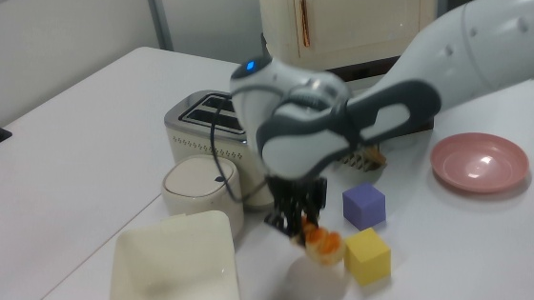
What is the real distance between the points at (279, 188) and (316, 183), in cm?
9.8
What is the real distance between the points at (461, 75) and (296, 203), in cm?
39.9
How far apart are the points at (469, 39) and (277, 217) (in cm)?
45.3
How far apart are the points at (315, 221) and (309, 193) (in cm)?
6.9
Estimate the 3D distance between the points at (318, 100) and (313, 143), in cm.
7.7
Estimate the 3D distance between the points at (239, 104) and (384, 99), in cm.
25.0
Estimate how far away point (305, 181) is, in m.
0.927
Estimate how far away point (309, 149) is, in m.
0.725
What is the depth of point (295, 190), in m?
0.921
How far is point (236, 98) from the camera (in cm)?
83.3
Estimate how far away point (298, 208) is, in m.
0.958
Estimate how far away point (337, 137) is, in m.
0.708
